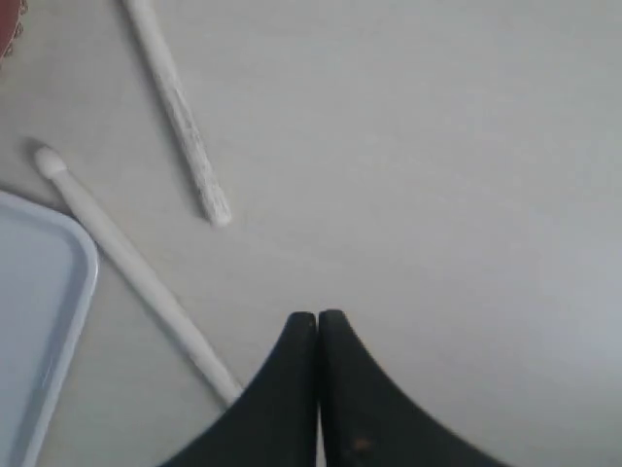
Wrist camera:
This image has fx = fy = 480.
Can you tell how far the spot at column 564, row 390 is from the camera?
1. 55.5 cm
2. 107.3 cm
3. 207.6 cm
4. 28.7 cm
4
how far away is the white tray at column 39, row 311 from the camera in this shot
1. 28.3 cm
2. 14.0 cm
1
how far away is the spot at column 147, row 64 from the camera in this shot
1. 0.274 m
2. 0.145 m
1
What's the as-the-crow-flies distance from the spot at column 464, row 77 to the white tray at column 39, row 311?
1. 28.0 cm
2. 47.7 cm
1
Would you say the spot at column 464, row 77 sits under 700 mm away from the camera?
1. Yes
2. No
1
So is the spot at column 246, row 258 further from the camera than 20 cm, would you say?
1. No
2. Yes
2
